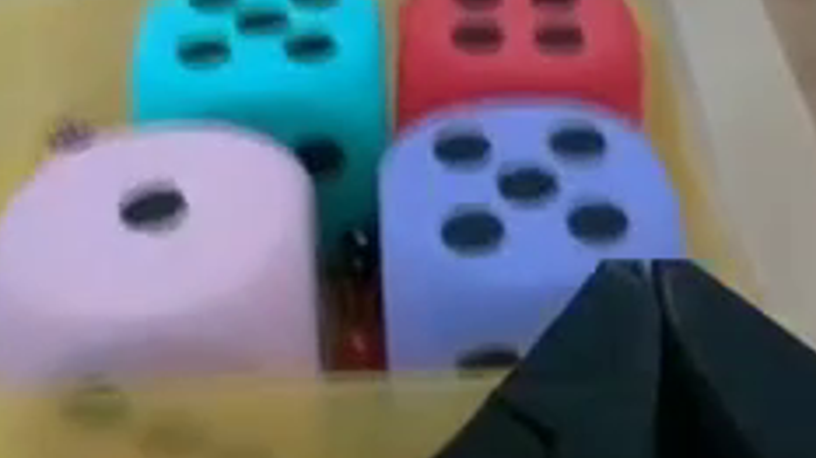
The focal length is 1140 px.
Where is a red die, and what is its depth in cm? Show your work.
Position in the image: (520, 29)
Edges: (402, 46), (640, 39)
Size in pixels = √((640 - 402)² + (46 - 39)²) = 238 px
Actual size ≈ 7.6 cm
Distance from the camera = focal length · actual size / size in pixels = 1140 · 7.6 / 238 = 36.4 cm
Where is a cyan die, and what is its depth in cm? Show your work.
Position in the image: (253, 36)
Edges: (134, 110), (386, 110)
Size in pixels = 386 - 134 = 252 px
Actual size ≈ 7.5 cm
Distance from the camera = focal length · actual size / size in pixels = 1140 · 7.5 / 252 = 33.9 cm
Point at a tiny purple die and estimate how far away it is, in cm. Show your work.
Position in the image: (527, 187)
Edges: (384, 240), (682, 226)
Size in pixels = √((682 - 384)² + (240 - 226)²) = 298 px
Actual size ≈ 7.7 cm
Distance from the camera = focal length · actual size / size in pixels = 1140 · 7.7 / 298 = 29.5 cm
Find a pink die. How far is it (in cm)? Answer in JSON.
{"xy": [155, 232], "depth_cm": 28.8}
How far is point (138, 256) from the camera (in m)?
0.28
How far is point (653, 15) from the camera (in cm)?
53.1
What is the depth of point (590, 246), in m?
0.29
